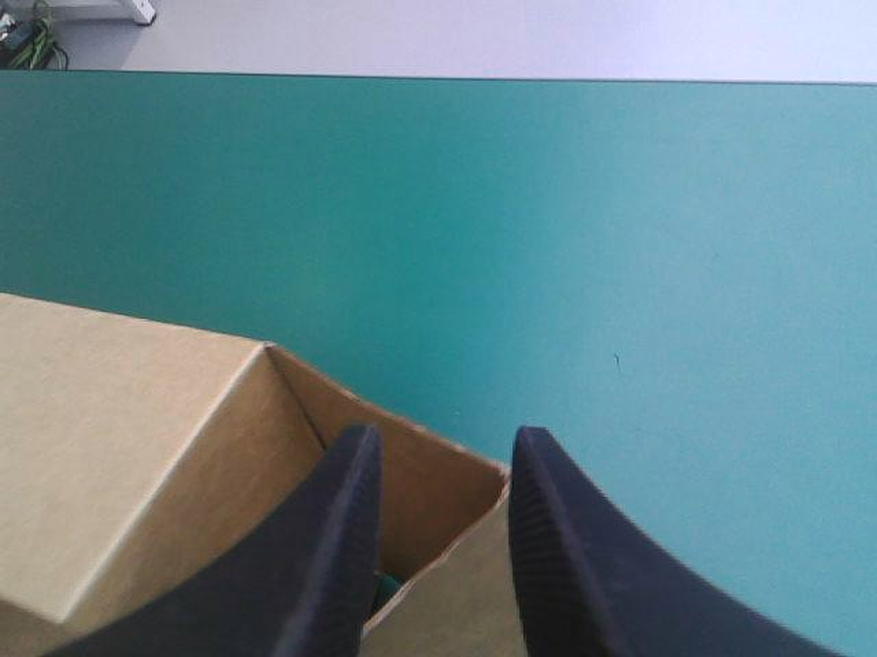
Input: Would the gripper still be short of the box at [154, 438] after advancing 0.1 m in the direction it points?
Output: no
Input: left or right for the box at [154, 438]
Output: left
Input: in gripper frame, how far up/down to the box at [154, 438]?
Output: down: 0.046 m
